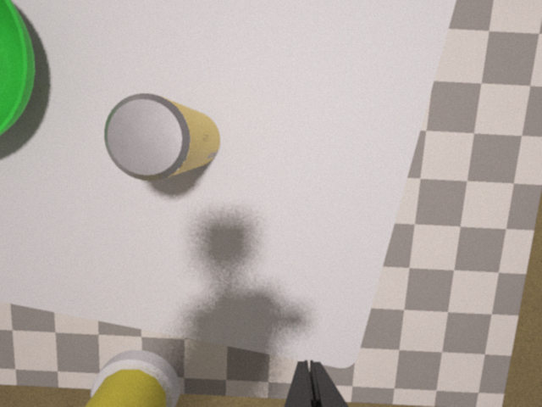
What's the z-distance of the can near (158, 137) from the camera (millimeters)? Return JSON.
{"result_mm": 214}
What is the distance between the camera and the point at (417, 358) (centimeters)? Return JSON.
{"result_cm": 38.5}
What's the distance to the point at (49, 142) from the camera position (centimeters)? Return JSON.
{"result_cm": 34.8}
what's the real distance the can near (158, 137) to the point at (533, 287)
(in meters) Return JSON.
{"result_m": 1.538}
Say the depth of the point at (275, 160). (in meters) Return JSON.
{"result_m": 0.350}
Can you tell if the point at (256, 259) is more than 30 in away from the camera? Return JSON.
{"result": false}
